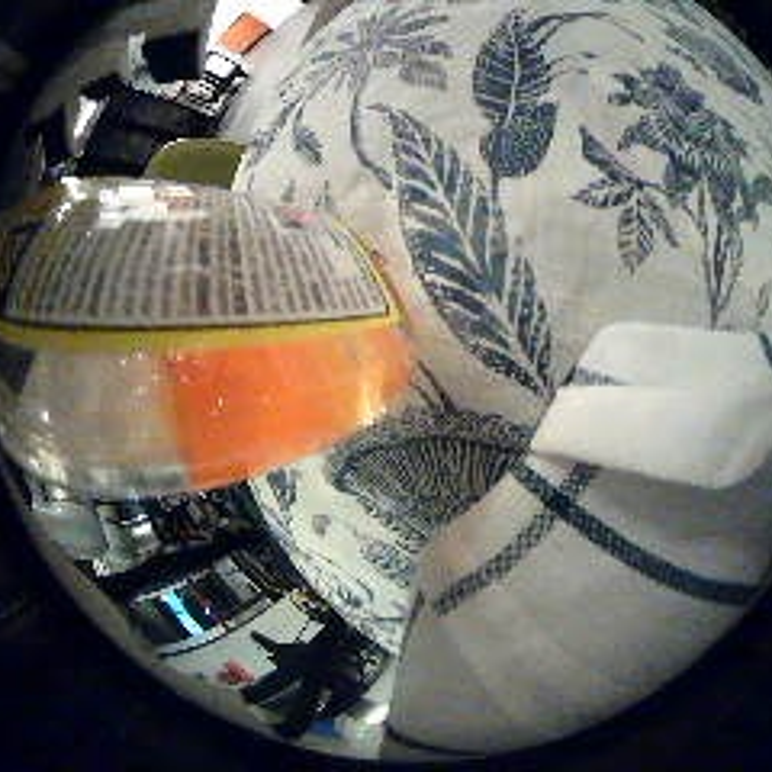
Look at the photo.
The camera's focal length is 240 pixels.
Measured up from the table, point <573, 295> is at 0.0in.
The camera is 2.9in above the table.
